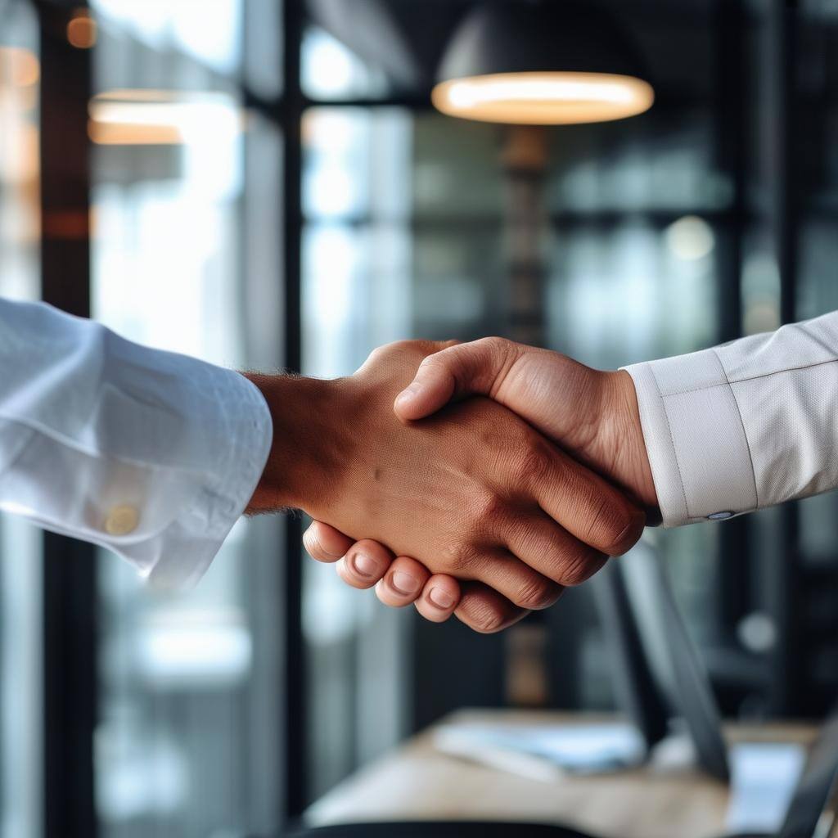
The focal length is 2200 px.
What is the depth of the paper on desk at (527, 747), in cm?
122.3
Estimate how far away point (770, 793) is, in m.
1.164
